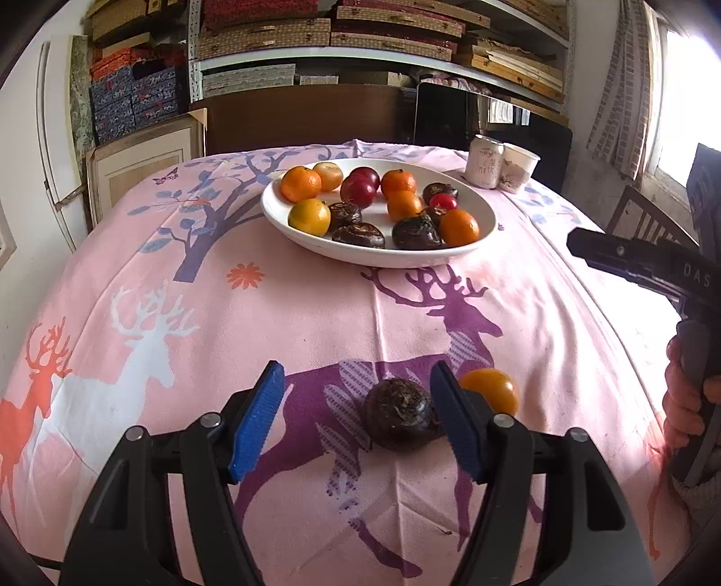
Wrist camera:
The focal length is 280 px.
Comparing the branching tree at (201, 249) and the dark brown fruit at (399, 415), the smaller distance from the camera belongs to the dark brown fruit.
Comparing the white plate at (361, 257) and the orange fruit at (491, 390), the smaller distance from the camera belongs to the orange fruit.
Comparing the spot at (397, 352) and the spot at (362, 117), the smaller distance from the camera belongs to the spot at (397, 352).
Comparing the spot at (498, 428) and the spot at (375, 314), the smaller distance from the camera belongs to the spot at (498, 428).
Comparing the spot at (406, 254) and the spot at (567, 436), the smaller distance from the camera belongs to the spot at (567, 436).
The z-distance from the camera to the spot at (381, 263) is 20.8cm.
The straight-line distance between the branching tree at (201, 249) and the orange fruit at (491, 390) is 27.4cm.
